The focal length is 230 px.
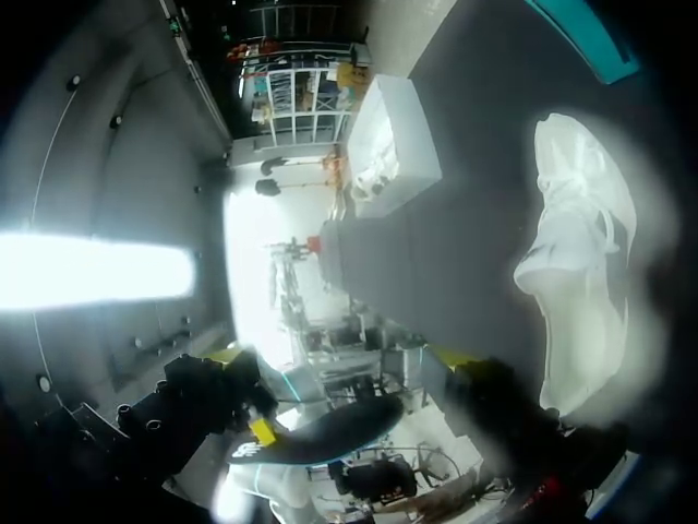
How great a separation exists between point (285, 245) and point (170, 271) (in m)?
2.508

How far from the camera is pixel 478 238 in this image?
1.135 ft

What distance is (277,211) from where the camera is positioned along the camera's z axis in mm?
4654

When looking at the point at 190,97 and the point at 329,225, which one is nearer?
the point at 329,225

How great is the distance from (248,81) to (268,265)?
4817 millimetres

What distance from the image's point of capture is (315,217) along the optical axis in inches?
186.39

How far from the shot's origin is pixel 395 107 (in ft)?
1.338

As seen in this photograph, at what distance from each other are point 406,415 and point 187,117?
19.117 ft

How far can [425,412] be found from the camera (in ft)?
6.606

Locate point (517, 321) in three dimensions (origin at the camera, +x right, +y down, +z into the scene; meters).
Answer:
(0.265, 0.086, 0.264)

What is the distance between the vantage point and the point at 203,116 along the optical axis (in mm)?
3132

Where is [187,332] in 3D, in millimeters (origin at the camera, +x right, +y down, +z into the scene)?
(-2713, 1192, 3273)

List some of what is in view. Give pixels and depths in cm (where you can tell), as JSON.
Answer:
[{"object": "white box", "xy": [398, 143], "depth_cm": 40.4}, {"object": "shoe", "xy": [578, 251]}, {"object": "insole", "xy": [328, 431]}]

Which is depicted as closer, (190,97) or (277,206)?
(190,97)

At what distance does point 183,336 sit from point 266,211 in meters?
3.002

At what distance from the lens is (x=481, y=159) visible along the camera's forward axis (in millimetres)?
299

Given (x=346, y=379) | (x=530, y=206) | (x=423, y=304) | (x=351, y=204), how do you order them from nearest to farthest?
(x=530, y=206), (x=423, y=304), (x=351, y=204), (x=346, y=379)

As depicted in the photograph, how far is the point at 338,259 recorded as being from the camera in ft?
6.294
